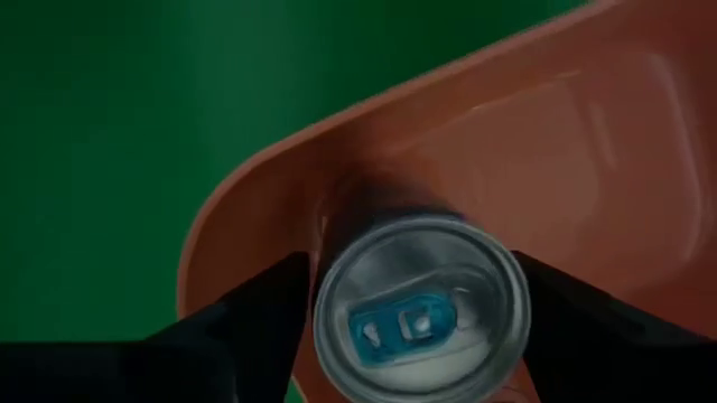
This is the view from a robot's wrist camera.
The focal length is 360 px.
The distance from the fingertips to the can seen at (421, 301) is 21 millimetres.
